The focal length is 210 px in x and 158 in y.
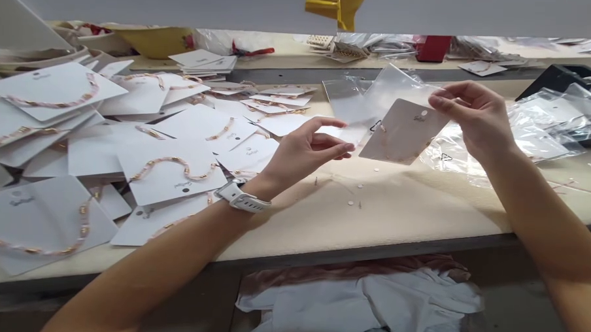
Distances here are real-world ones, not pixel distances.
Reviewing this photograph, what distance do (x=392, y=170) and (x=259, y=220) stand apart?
202 mm

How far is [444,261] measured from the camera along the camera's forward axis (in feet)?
1.021

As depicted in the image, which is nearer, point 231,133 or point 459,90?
point 459,90

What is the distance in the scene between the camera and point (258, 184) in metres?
0.225

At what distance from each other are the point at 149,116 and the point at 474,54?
83.3 centimetres

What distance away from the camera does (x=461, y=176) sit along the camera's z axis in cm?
25.3

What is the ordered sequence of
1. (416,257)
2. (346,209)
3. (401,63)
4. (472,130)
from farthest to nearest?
(401,63), (416,257), (346,209), (472,130)

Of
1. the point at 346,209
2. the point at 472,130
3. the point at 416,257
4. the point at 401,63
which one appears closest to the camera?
the point at 472,130

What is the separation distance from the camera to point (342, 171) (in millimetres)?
301

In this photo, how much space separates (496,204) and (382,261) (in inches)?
9.60

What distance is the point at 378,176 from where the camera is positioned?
283 mm

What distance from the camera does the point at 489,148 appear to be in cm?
17.1

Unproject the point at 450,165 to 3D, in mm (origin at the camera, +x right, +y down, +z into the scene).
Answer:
(238, -2, 270)

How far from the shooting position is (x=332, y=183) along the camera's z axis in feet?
0.940

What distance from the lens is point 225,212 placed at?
22.0 centimetres

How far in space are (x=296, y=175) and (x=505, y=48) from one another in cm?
97.9

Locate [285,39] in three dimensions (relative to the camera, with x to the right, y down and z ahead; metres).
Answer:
(-0.021, -0.570, 0.777)

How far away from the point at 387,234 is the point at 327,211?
81mm

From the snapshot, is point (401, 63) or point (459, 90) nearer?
point (459, 90)

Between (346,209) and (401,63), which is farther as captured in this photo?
(401,63)

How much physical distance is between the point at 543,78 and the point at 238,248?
648mm

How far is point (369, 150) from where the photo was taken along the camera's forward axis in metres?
0.251

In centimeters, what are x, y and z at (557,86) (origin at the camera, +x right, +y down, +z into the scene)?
(47.4, -19.9, 27.7)
